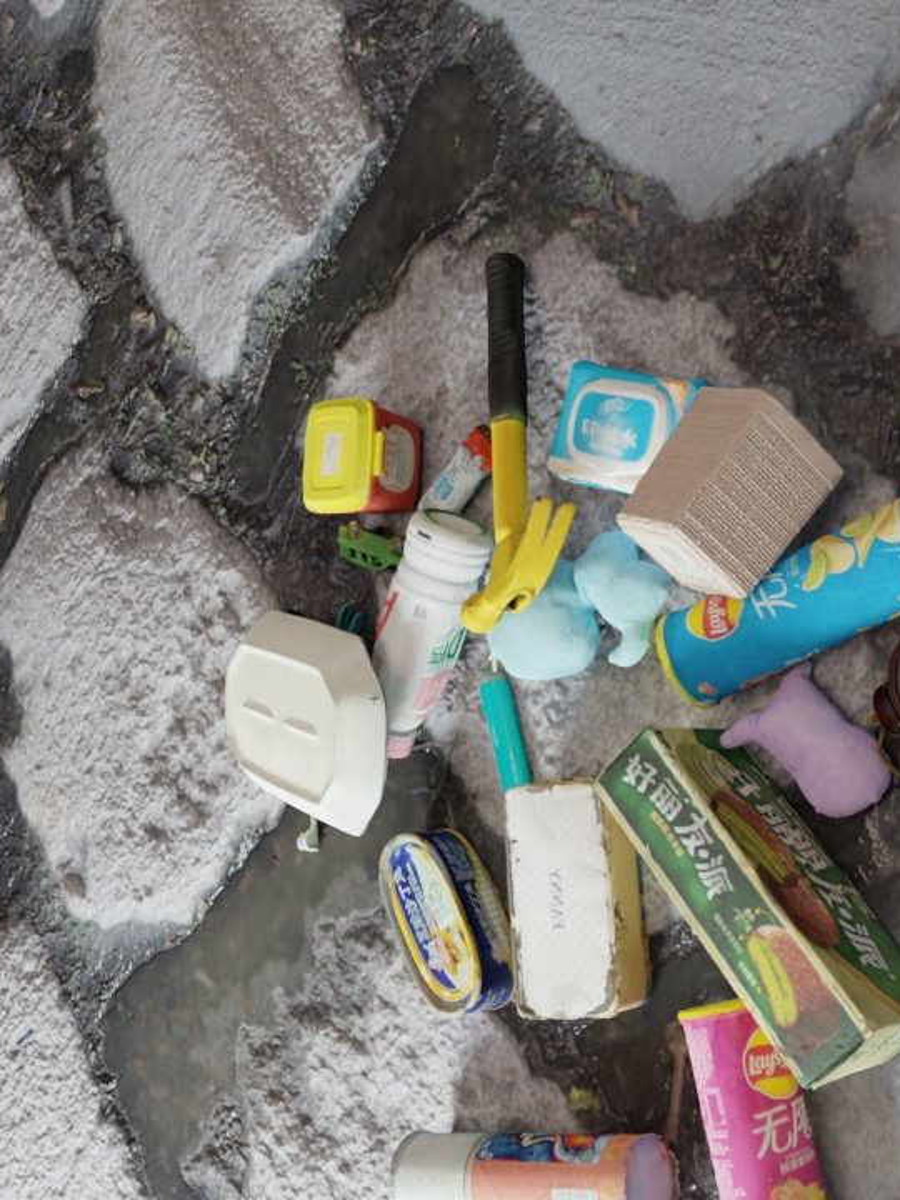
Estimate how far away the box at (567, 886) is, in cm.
109.5
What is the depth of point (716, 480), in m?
0.956
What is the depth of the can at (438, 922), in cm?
117.4
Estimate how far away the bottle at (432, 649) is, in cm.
120.1
